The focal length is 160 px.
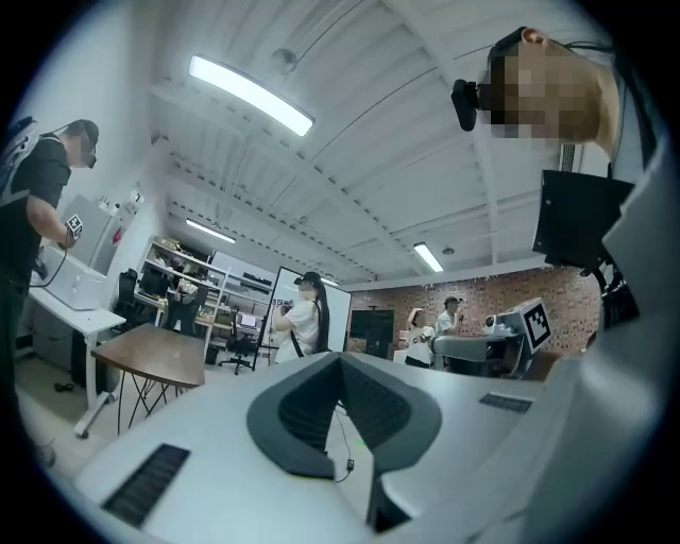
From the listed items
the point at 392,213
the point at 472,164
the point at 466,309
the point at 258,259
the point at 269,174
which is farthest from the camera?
the point at 258,259

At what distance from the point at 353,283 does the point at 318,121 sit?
194.74 inches

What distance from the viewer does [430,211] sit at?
2.37 meters

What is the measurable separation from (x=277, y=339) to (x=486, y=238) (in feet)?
13.26

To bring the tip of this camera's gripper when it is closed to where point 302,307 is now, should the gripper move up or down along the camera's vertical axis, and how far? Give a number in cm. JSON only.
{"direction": "down", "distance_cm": 30.2}

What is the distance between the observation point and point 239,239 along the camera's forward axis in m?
4.18

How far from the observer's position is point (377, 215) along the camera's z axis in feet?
8.86

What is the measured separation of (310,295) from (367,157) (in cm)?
172.9

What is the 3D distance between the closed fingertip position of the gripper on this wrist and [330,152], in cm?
217.6

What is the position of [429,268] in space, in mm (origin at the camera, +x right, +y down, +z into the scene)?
(2438, 47, 4078)

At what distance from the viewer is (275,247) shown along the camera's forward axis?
4597mm

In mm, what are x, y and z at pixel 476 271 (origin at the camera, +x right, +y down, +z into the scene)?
(3297, 120, 3227)

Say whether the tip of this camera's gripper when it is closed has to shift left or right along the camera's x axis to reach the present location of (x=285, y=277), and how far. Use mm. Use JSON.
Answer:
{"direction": "left", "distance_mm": 692}

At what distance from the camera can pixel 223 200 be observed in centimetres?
248.4

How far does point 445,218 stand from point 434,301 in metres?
2.25

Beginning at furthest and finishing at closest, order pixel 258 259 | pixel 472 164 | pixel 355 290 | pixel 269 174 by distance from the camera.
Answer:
pixel 355 290 > pixel 258 259 > pixel 269 174 > pixel 472 164

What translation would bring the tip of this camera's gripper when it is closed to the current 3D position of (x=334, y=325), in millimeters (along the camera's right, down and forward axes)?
(-105, 818, 2171)

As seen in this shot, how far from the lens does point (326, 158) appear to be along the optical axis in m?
1.82

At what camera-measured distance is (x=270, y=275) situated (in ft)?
17.68

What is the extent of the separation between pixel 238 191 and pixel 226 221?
57.32 inches

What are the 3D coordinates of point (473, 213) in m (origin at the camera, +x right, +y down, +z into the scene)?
(2.123, -0.859, 2.076)

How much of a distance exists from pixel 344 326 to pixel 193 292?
251.6 centimetres

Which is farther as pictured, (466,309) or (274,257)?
(274,257)

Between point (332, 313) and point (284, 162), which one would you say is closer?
point (284, 162)

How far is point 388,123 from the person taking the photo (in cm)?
129.1

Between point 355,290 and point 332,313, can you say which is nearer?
point 332,313

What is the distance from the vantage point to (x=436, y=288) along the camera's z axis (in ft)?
12.49
